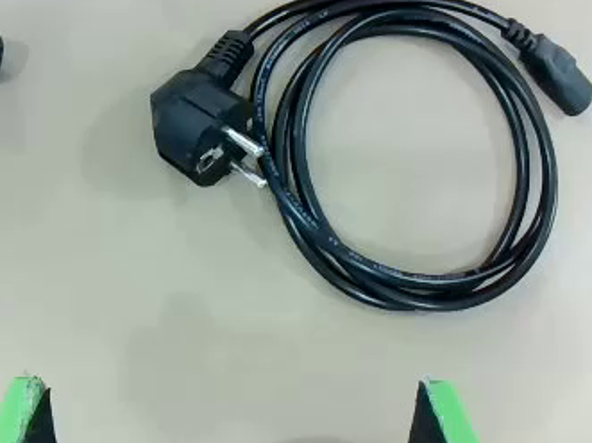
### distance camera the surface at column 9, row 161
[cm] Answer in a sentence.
The surface at column 9, row 161 lies at roughly 23.4cm from the camera.

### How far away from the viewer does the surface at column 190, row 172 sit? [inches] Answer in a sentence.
The surface at column 190, row 172 appears at a camera distance of 9.1in.

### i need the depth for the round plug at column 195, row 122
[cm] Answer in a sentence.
The camera is separated from the round plug at column 195, row 122 by 22.3cm.

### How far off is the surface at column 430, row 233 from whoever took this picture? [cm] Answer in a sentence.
Along the camera's viewing axis, the surface at column 430, row 233 is 28.2cm out.

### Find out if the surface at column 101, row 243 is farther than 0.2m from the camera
yes

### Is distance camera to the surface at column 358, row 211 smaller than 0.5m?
yes

